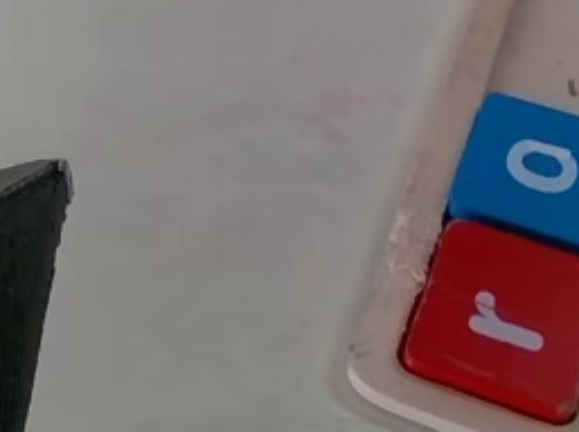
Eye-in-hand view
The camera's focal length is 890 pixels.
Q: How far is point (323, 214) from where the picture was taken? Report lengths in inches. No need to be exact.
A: 8
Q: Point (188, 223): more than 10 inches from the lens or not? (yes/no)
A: no
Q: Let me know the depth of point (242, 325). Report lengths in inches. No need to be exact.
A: 7
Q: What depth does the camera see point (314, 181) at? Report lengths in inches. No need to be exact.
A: 8
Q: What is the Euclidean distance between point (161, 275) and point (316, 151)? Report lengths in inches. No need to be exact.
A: 2
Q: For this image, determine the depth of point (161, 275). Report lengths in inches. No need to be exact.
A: 7
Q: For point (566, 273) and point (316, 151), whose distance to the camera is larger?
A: point (316, 151)
